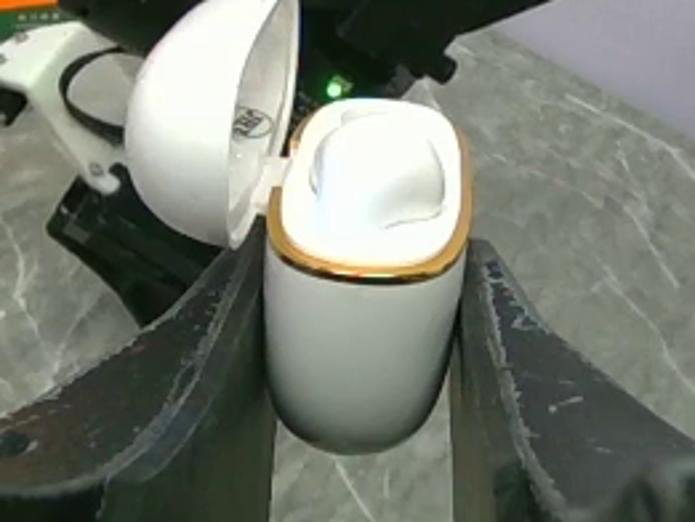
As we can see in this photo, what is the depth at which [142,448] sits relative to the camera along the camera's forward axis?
0.258ft

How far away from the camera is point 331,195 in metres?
0.115

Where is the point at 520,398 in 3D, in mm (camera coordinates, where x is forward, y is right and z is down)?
(90, 15, 11)

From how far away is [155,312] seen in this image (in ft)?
1.458

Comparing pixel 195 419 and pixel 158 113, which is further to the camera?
pixel 158 113

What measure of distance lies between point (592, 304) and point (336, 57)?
0.331 m

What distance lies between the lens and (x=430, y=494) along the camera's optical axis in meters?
0.493

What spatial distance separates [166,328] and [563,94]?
0.753 meters

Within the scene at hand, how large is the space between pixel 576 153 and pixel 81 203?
0.446 metres

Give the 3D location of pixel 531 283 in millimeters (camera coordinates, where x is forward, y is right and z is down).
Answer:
(626, 111, 13)

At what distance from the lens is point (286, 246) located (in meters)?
0.112

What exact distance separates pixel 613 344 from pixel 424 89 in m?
0.271

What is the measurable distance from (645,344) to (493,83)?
287mm

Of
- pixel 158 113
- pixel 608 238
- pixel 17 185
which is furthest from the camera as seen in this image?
pixel 608 238

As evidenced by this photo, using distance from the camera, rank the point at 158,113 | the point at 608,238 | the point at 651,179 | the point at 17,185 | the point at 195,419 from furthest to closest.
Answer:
the point at 651,179 → the point at 608,238 → the point at 17,185 → the point at 158,113 → the point at 195,419

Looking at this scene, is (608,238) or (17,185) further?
(608,238)

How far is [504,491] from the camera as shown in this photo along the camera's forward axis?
0.224 feet

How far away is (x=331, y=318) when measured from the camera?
112 millimetres

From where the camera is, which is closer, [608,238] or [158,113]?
[158,113]

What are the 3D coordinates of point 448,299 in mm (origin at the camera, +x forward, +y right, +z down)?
(116, 11, 4)

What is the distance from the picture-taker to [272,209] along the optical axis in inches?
4.61

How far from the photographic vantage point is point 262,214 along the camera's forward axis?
13.2 centimetres
